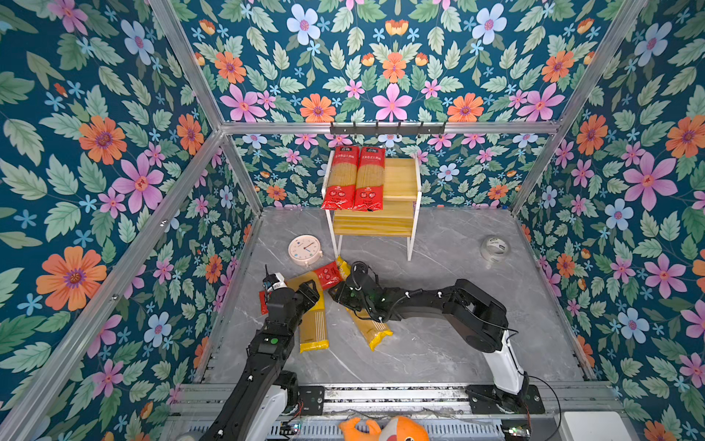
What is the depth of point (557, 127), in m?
0.932
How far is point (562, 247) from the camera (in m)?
0.972
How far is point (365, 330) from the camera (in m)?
0.860
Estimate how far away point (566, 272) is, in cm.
96.1
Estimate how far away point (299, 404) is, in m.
0.744
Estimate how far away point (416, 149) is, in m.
1.040
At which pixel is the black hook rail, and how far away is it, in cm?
(355, 130), 93.7 cm
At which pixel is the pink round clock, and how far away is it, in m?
(305, 250), 1.061 m
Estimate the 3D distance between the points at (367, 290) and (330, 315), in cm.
27.8
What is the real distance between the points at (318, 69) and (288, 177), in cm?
46.3
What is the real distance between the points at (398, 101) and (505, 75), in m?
0.331
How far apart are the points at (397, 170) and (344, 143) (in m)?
0.274
